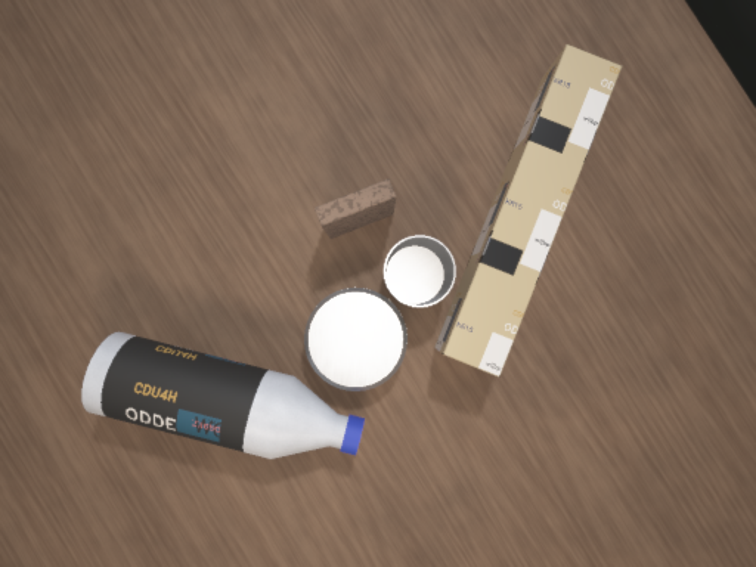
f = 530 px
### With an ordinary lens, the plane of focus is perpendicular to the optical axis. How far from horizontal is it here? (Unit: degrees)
2 degrees

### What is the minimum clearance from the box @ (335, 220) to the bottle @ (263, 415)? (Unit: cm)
11.9 centimeters

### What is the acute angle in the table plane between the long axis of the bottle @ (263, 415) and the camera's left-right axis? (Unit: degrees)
14 degrees

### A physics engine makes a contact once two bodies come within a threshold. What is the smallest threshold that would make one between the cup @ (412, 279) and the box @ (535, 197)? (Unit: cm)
1.2 centimeters

